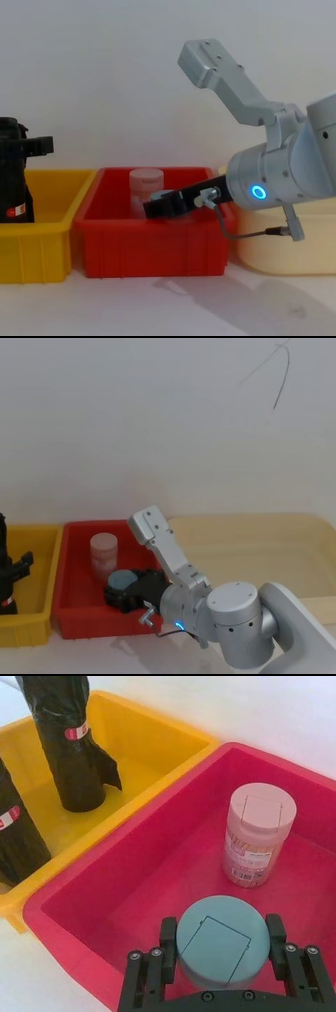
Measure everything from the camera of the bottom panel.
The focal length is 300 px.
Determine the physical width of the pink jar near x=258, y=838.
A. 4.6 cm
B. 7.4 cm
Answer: A
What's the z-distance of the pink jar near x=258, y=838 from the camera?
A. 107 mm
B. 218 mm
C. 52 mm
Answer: B
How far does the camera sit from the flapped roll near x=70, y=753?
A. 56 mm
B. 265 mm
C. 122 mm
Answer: B
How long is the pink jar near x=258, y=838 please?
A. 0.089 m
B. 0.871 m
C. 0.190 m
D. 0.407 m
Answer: A
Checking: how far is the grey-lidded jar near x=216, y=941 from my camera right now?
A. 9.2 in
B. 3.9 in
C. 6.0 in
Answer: C
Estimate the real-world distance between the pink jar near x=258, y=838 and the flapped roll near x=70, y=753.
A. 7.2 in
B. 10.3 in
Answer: A
